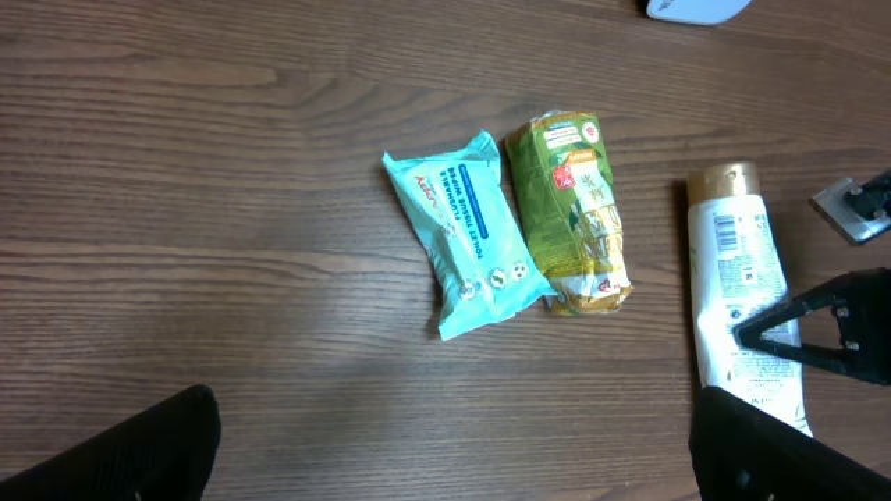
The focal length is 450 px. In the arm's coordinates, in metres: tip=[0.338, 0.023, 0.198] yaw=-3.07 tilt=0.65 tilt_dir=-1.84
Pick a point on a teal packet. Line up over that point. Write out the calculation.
Teal packet: at (493, 283)
Where the gripper would land: (367, 348)
Offset right in the image ≈ 0.075 m
Offset up in the image ≈ 0.042 m
Image right, in the arm's axes = (cos(yaw), sin(yaw)) = (cos(-3.07), sin(-3.07)) = (-0.997, -0.072)
Image up, in the arm's axes = (-sin(yaw), cos(yaw)) = (0.072, -0.997)
Move = offset right × image right + offset up × image up = 0.075 × (-0.997, -0.072) + 0.042 × (0.072, -0.997) = (-0.072, -0.047) m
Target = tip + move = (0.338, 0.023) + (-0.072, -0.047) = (0.266, -0.024) m
Length of the move = √((-0.072)² + (-0.047)²) = 0.086 m
Lined up before moving (within 0.02 m)? 0.086 ≥ 0.02, so no
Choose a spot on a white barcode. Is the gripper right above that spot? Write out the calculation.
White barcode: at (726, 221)
Where the gripper would land: (367, 348)
Offset right in the image ≈ 0.250 m
Offset up in the image ≈ 0.089 m
Image right, in the arm's axes = (cos(yaw), sin(yaw)) = (cos(-3.07), sin(-3.07)) = (-0.997, -0.072)
Image up, in the arm's axes = (-sin(yaw), cos(yaw)) = (0.072, -0.997)
Move = offset right × image right + offset up × image up = 0.250 × (-0.997, -0.072) + 0.089 × (0.072, -0.997) = (-0.243, -0.107) m
Target = tip + move = (0.338, 0.023) + (-0.243, -0.107) = (0.095, -0.084) m
Length of the move = √((-0.243)² + (-0.107)²) = 0.266 m
Lined up (within 0.02 m)? 0.266 ≥ 0.02, so no
